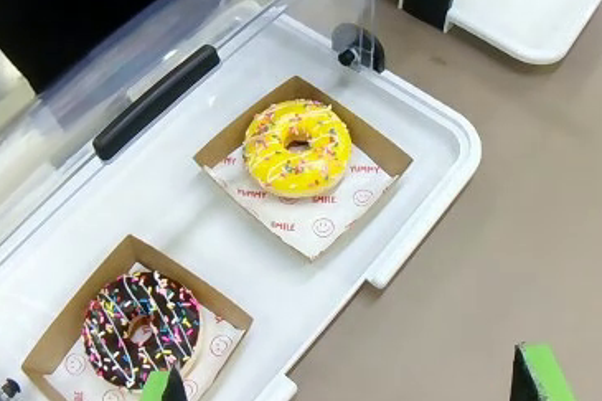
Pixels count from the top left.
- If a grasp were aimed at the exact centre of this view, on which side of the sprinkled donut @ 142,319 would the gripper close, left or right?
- right
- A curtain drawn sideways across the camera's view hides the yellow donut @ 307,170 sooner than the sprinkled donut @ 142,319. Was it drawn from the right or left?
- right
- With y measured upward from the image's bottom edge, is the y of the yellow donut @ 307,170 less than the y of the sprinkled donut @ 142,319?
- no
